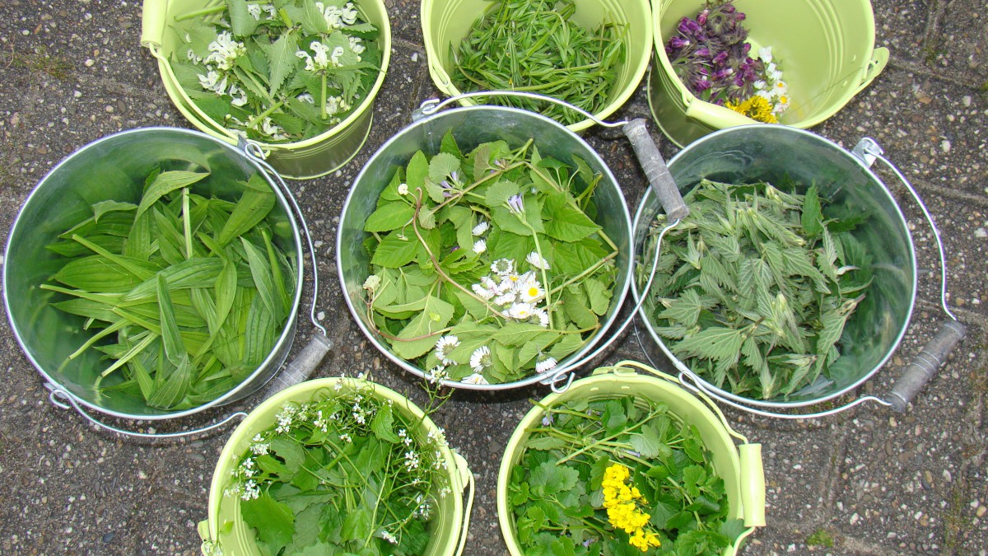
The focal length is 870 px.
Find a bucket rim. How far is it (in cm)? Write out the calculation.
Pixel: (528, 378)
Endpoints: (360, 173), (608, 328)
Size in pixels = √((608 − 360)² + (328 − 173)²) = 292 px
Physical size ≈ 22.9 cm
Depth = focal length × physical size ÷ size in pixels = 870 × 22.9 ÷ 292 = 68.2 cm
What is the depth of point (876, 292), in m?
0.73
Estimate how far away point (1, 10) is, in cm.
89.5
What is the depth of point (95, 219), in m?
0.70
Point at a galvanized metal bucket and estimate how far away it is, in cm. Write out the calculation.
Pixel: (873, 237)
Endpoints: (713, 133), (920, 386)
Size in pixels = √((920 − 713)² + (386 − 133)²) = 327 px
Physical size ≈ 27.4 cm
Depth = focal length × physical size ÷ size in pixels = 870 × 27.4 ÷ 327 = 72.9 cm
